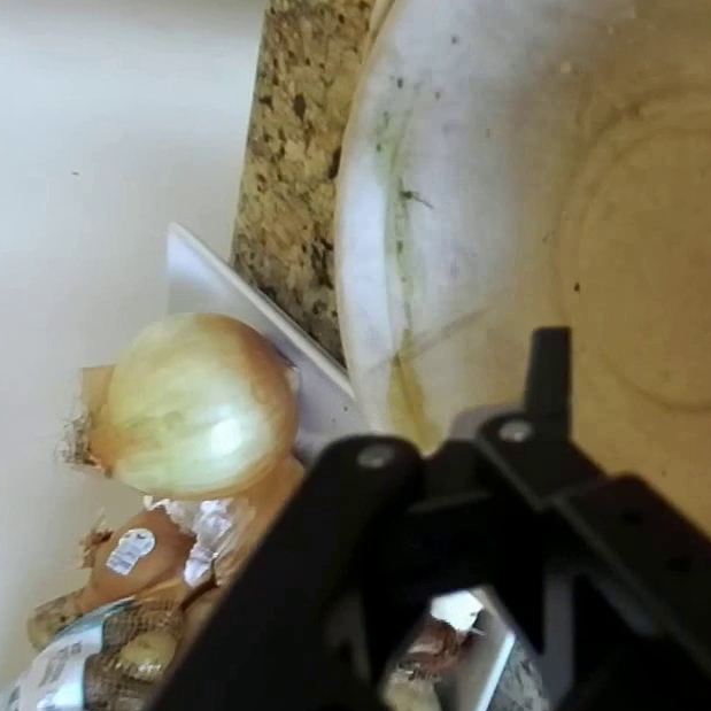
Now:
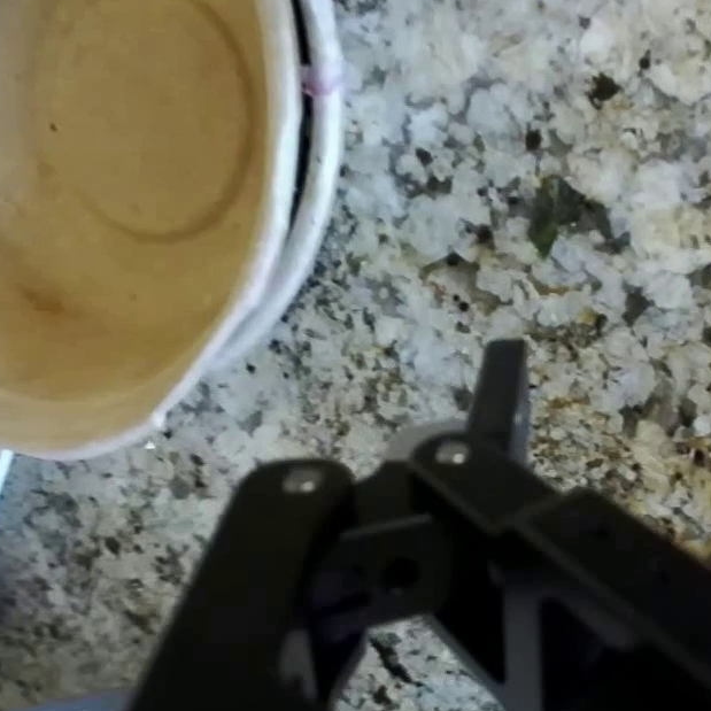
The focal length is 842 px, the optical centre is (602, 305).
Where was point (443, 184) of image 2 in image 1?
out of view
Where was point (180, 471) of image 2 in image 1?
hidden
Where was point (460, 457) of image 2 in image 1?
on the gripper
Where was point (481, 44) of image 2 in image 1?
out of view
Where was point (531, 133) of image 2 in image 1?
out of view
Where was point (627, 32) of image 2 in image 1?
out of view
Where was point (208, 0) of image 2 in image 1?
out of view
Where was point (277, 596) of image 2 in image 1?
on the gripper
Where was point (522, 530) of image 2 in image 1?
on the gripper
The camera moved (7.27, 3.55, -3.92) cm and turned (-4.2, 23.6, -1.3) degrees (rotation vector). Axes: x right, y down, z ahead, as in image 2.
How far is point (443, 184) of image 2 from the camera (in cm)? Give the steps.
Same point in image 1: out of view, so can't triangulate
Depth ≈ 28.6 cm
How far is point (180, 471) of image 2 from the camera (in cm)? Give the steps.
Same point in image 1: hidden, so can't triangulate
Depth ≈ 35.7 cm
